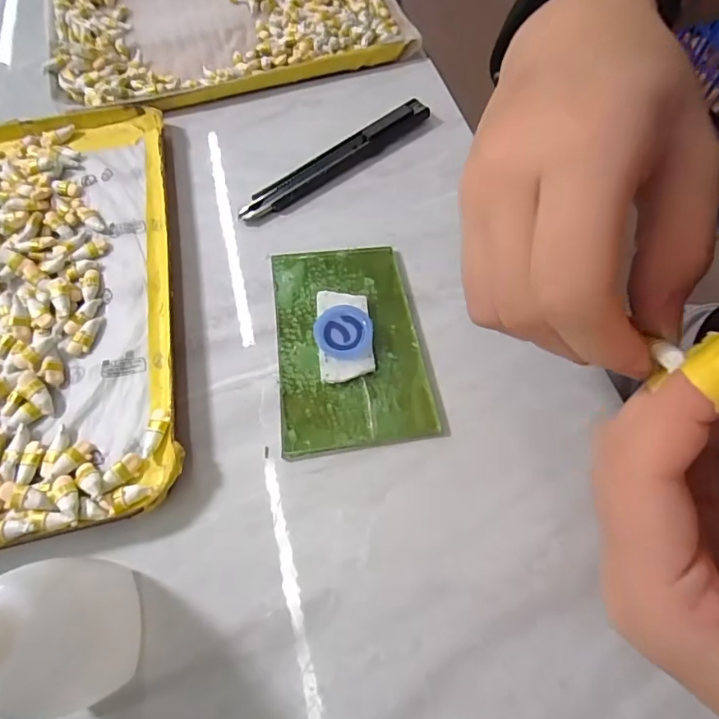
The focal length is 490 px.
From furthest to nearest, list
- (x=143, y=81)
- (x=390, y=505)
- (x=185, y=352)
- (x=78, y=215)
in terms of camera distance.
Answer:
(x=143, y=81)
(x=78, y=215)
(x=185, y=352)
(x=390, y=505)

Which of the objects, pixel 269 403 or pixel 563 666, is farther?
pixel 269 403

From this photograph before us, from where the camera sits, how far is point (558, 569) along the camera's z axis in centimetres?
19.6

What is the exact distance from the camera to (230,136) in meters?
0.295

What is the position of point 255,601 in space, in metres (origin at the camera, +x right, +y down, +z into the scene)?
(-0.040, 0.092, 0.192)

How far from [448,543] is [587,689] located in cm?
6.3

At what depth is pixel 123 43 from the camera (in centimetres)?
32.9

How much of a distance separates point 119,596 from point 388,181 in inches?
9.42

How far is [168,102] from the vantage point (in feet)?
0.975

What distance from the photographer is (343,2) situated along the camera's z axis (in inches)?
13.26

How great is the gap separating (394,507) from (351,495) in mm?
18

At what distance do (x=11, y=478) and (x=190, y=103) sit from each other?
9.41 inches

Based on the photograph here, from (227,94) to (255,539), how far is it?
0.270 metres

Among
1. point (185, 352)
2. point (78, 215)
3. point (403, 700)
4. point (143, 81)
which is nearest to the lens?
point (403, 700)

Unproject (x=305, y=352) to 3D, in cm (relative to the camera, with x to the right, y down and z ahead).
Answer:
(-2.6, -0.4, 23.2)

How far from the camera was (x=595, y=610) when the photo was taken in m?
0.190

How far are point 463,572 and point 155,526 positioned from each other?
0.124 metres

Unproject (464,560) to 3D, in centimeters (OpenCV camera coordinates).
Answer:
(4.1, 7.8, 19.8)

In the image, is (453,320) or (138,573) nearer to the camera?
(138,573)

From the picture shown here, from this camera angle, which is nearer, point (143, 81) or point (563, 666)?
point (563, 666)

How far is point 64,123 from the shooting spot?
0.287 metres

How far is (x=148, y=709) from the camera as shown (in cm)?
17.8

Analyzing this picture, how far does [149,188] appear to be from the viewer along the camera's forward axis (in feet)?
0.904
